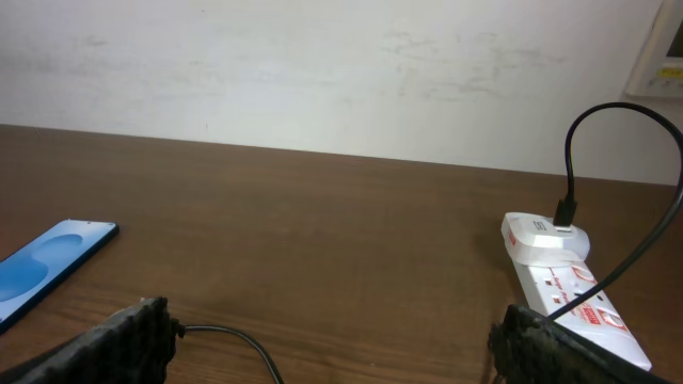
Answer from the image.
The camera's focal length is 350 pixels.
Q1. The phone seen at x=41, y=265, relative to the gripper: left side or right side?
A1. left

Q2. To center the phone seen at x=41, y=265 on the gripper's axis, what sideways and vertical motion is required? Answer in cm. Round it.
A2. Left by 30 cm and down by 14 cm.

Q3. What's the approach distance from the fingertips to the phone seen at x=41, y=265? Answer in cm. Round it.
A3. Approx. 21 cm.

